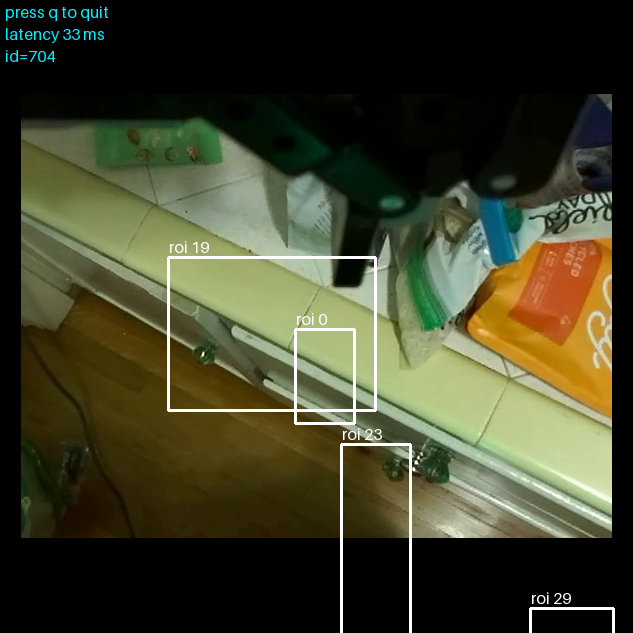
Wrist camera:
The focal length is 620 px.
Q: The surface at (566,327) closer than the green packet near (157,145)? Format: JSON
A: {"estimate": true}
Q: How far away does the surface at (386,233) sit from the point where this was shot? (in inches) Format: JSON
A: {"estimate_in": 19.1}
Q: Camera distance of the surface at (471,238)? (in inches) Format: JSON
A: {"estimate_in": 16.7}
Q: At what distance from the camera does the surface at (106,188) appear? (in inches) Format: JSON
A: {"estimate_in": 20.1}
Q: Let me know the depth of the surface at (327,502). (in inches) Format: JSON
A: {"estimate_in": 53.4}
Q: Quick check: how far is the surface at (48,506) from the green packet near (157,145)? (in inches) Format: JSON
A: {"estimate_in": 38.1}
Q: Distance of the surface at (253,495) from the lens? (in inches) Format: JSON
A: {"estimate_in": 53.5}
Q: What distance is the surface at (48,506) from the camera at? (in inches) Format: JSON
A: {"estimate_in": 47.7}
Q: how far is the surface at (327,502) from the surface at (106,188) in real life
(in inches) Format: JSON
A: {"estimate_in": 39.8}
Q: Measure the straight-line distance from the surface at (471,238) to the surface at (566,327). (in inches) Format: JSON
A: {"estimate_in": 3.5}
